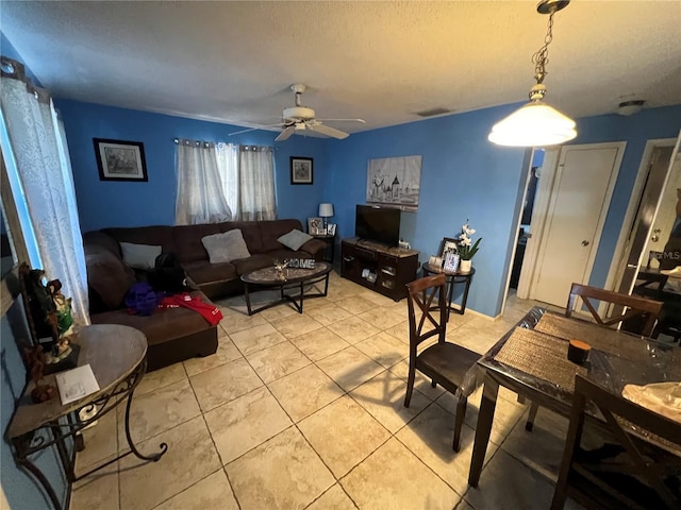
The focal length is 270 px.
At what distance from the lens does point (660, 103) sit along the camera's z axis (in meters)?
2.46

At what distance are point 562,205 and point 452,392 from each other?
3.14 m

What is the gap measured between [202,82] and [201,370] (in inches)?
96.4

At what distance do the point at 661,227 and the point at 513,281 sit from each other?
2.08 m

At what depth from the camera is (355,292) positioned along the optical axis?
12.9 feet

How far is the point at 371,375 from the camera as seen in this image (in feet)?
7.28

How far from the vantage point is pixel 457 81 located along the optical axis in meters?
2.16

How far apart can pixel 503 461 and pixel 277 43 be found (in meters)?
2.78

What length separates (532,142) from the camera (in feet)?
4.18

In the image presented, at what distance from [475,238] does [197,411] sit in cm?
318

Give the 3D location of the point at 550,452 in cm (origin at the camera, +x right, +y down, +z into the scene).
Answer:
(125, 117, 161)

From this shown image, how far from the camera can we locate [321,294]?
12.2 feet

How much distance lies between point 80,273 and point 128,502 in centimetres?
141

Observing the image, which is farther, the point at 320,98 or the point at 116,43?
the point at 320,98

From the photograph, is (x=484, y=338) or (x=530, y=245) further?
(x=530, y=245)

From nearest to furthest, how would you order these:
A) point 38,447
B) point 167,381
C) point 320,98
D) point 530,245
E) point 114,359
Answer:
point 38,447 < point 114,359 < point 167,381 < point 320,98 < point 530,245

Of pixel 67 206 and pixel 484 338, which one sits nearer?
pixel 67 206

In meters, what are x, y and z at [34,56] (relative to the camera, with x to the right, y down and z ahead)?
(-2.12, -1.38, 1.88)

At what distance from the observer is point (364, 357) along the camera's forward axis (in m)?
2.44

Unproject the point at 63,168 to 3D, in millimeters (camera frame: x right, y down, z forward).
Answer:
(-2182, -683, 2131)

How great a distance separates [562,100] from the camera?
97.3 inches

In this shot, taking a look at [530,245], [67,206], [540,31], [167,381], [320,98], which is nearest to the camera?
[540,31]

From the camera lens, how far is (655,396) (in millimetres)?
1050
